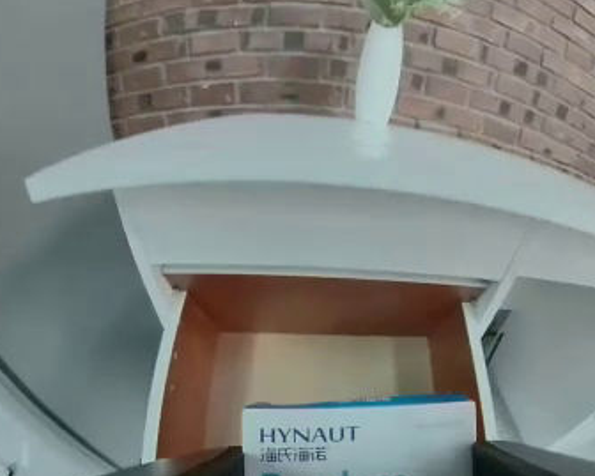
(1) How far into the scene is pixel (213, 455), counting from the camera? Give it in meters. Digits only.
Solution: 0.064
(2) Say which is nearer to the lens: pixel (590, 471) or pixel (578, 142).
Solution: pixel (590, 471)
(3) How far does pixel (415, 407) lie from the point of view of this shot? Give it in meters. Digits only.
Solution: 0.066
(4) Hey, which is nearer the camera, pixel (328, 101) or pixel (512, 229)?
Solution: pixel (512, 229)
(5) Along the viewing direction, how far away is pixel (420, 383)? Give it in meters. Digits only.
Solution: 0.260
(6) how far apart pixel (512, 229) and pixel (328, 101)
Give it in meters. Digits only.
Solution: 0.595
